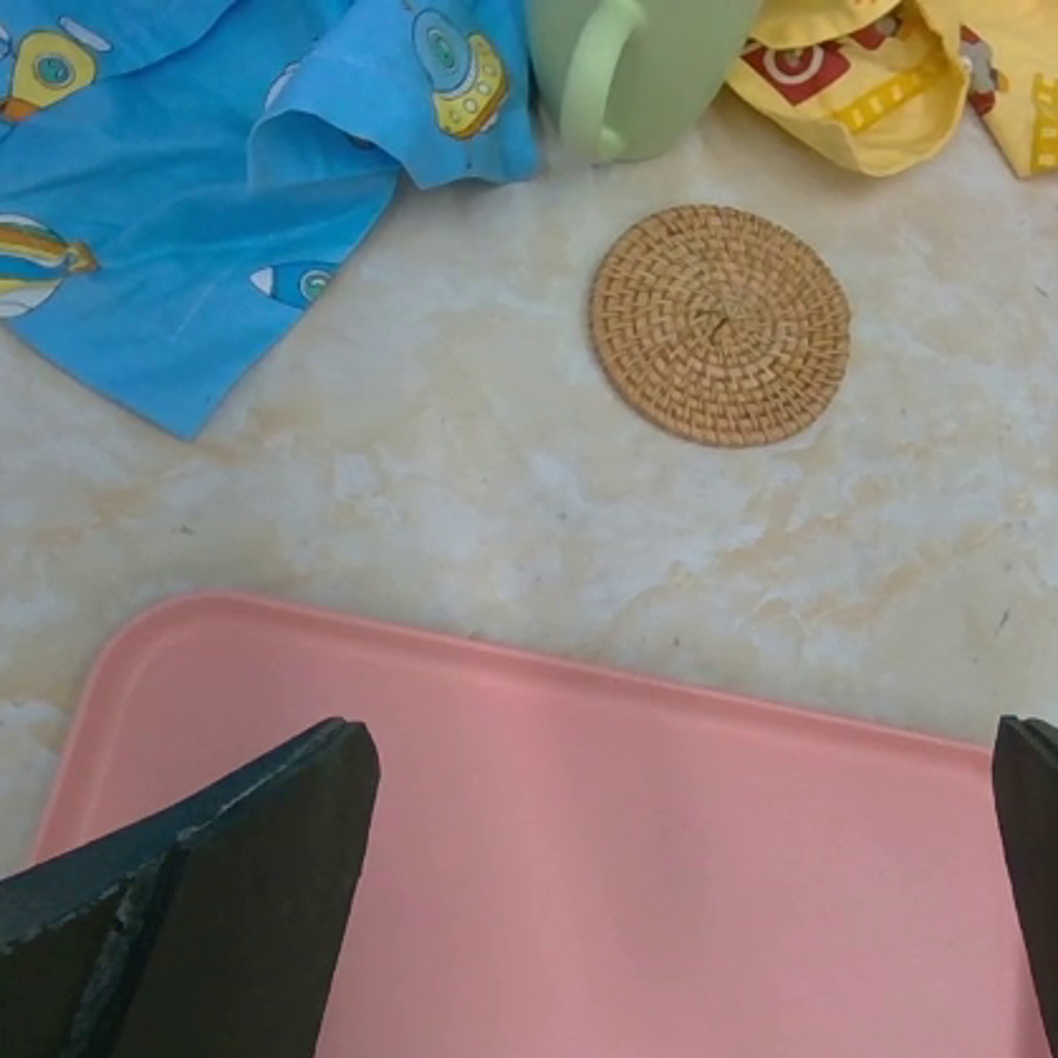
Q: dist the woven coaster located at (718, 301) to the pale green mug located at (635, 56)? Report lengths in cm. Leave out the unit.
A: 8.8
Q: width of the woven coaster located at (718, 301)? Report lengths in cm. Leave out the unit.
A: 9.7
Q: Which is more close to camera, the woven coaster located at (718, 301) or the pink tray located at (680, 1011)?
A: pink tray
